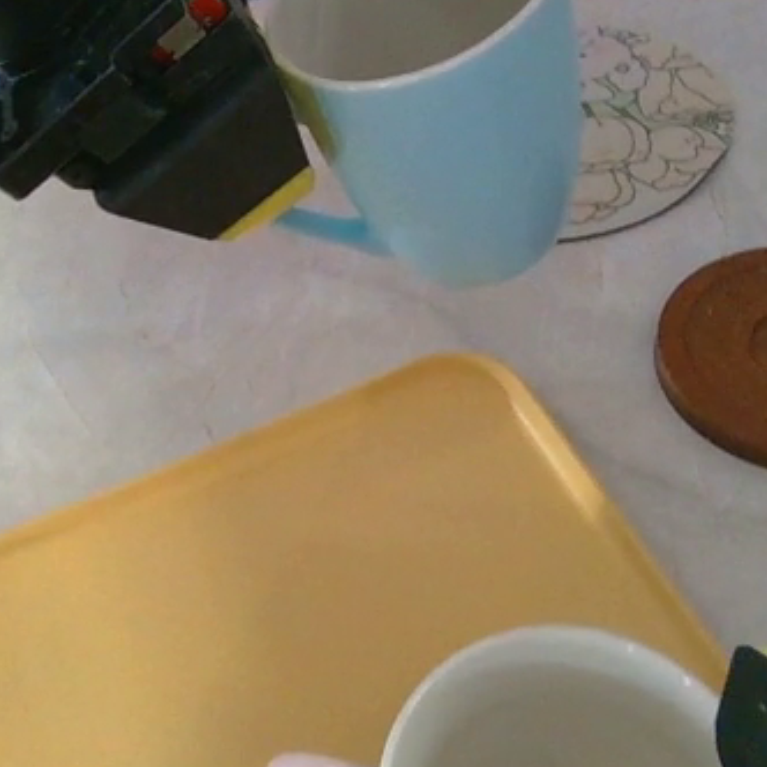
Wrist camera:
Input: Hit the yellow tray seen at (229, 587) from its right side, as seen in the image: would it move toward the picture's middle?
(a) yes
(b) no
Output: (b)
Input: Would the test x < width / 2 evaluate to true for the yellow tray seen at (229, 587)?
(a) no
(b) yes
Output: (b)
